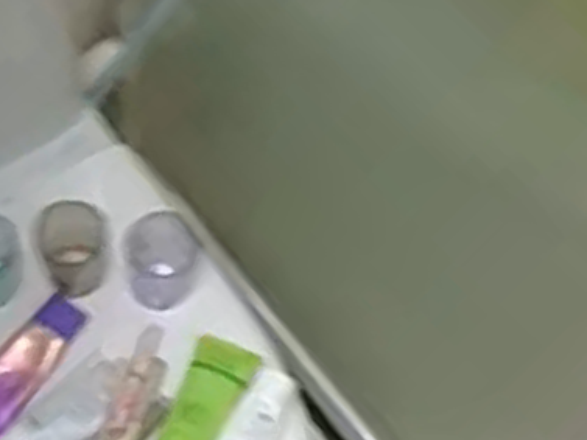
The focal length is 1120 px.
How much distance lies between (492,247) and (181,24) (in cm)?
56.0

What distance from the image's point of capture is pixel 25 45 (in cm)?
134.0

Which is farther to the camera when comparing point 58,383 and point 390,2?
point 390,2

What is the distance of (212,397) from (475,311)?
83.4 centimetres

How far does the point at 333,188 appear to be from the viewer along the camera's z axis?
1687 mm

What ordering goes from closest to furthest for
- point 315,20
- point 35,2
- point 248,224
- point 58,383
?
point 58,383 → point 35,2 → point 315,20 → point 248,224

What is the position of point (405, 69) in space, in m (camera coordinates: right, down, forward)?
(0.155, -0.211, 1.583)

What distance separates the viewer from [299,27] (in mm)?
1531

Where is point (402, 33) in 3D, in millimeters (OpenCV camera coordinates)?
(149, -257, 1558)

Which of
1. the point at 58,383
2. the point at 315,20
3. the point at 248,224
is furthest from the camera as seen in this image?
the point at 248,224

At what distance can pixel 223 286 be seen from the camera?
1.020 meters

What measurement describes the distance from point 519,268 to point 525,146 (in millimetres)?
179

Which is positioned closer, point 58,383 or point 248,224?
point 58,383

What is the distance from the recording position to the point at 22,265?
96.3cm

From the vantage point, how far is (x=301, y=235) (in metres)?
1.722

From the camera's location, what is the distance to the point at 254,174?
1.666 m

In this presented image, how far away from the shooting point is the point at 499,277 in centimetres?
169.0

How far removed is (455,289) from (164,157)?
1.557 feet

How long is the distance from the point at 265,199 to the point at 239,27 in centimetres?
30.5

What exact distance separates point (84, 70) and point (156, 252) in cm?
37.9

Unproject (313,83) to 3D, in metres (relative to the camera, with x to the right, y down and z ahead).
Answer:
(0.028, -0.193, 1.587)

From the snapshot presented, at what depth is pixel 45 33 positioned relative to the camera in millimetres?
1343
